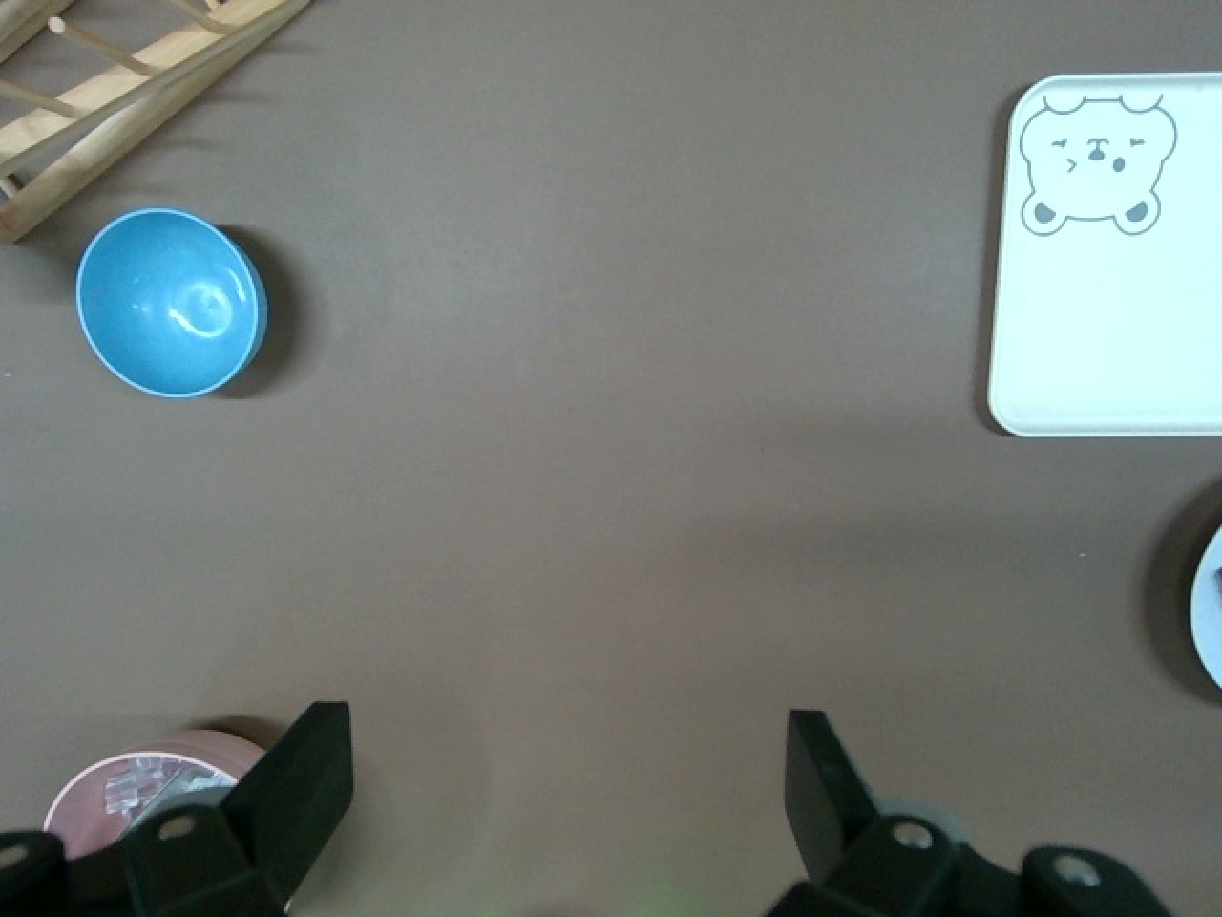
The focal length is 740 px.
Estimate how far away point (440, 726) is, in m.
0.644
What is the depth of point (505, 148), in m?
0.561
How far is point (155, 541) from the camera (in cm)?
62.0
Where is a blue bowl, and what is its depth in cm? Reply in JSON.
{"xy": [172, 300], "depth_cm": 56.7}
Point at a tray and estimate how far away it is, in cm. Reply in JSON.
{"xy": [1110, 258], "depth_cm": 56.5}
